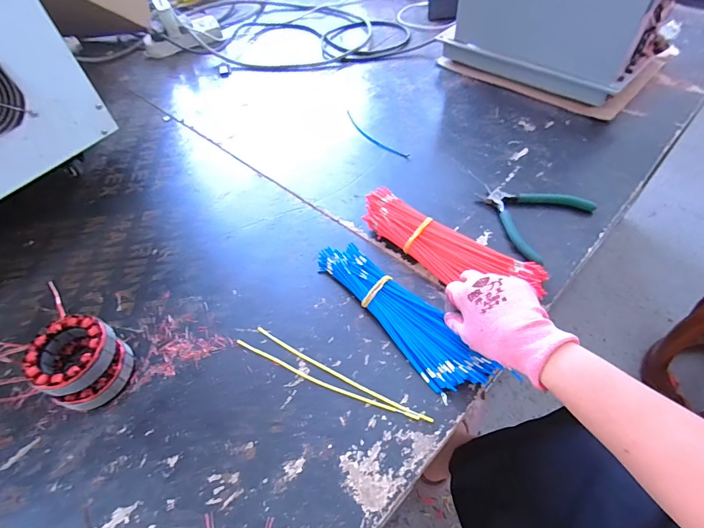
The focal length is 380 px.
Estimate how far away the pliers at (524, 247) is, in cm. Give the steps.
Edge pixels: (482, 201), (592, 202)
Actual span across the line of sight ≈ 15.0 cm
Span in the image = √((592 - 482)² + (202 - 201)²) = 110 px
Depth = focal length · actual span / span in the image = 380 · 15.0 / 110 = 51.8 cm
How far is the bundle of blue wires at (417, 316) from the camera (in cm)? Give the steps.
Edge pixels: (326, 247), (472, 383)
Actual span across the line of sight ≈ 23.9 cm
Span in the image = √((472 - 326)² + (383 - 247)²) = 200 px
Depth = focal length · actual span / span in the image = 380 · 23.9 / 200 = 45.4 cm
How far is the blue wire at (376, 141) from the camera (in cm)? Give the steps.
Edge pixels: (347, 113), (407, 159)
Actual span across the line of sight ≈ 13.2 cm
Span in the image = √((407 - 347)² + (159 - 113)²) = 76 px
Depth = focal length · actual span / span in the image = 380 · 13.2 / 76 = 66.0 cm
